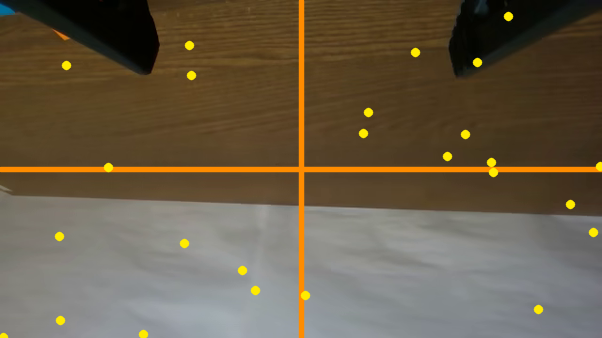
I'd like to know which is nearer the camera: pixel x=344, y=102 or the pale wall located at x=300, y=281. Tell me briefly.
Looks like pixel x=344, y=102.
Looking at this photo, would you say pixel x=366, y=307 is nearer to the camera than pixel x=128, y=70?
no
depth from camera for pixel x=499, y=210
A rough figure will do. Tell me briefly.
Depth: 56 centimeters.
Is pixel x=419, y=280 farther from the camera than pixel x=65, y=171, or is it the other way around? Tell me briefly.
My answer is pixel x=65, y=171.
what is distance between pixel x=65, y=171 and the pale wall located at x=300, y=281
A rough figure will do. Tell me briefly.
About 57 centimeters apart.
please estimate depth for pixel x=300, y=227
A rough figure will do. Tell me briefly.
Its depth is about 64 centimeters.
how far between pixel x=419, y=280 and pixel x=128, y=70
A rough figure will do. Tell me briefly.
approx 55 centimeters
